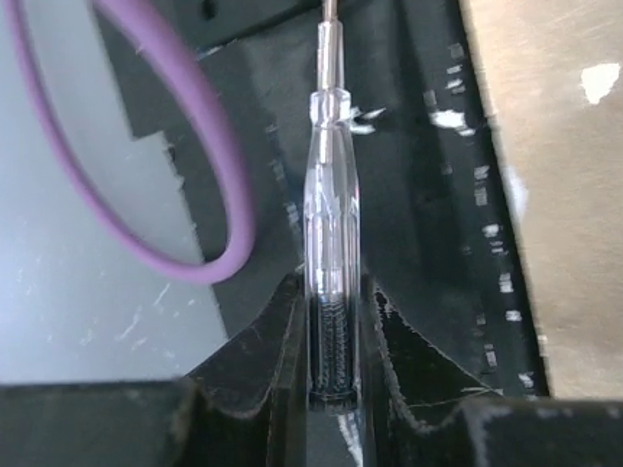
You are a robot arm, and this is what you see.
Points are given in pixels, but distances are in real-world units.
The point at (445, 223) and the point at (325, 266) are 4cm apart.
The segment joining the point at (622, 99) and the point at (411, 347) has a length of 7cm.
Looking at the point at (194, 323) and the point at (434, 304), the camera sits closer to the point at (434, 304).
The point at (445, 223) has a depth from the camera of 15cm.
Going straight from the point at (78, 120) to the point at (434, 304) covers 16cm.
Along the camera's viewing axis, the point at (78, 120) is 23cm out.
The camera depth at the point at (411, 347) is 9cm.
